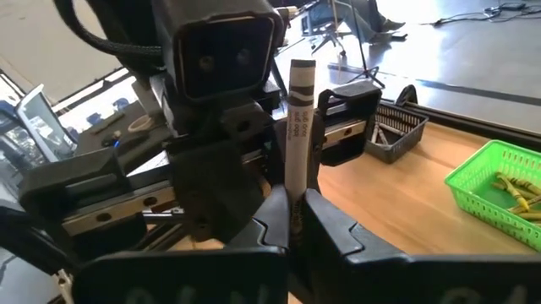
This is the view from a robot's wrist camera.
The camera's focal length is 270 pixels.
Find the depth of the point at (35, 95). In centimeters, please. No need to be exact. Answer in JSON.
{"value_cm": 159}
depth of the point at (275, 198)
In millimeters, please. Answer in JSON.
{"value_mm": 92}
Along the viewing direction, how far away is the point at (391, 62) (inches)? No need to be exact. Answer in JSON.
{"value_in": 104}
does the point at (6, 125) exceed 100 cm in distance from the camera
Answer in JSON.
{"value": true}
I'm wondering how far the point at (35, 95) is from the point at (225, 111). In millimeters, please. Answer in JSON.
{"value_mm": 2039}
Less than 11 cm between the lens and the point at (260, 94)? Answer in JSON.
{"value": false}
